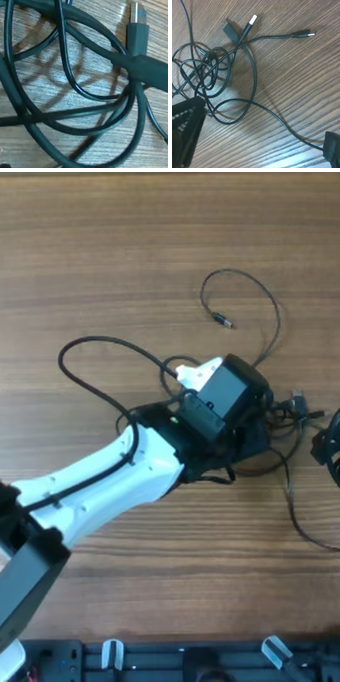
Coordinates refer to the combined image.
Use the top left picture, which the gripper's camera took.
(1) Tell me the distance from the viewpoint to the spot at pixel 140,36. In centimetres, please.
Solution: 17.1 centimetres
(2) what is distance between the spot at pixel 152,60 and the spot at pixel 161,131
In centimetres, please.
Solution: 10.1 centimetres
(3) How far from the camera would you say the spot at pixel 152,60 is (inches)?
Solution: 5.3 inches
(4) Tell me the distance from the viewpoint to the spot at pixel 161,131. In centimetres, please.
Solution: 22.0 centimetres
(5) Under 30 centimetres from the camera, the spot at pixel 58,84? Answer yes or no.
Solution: Yes
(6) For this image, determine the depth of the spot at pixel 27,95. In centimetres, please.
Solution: 14.3 centimetres
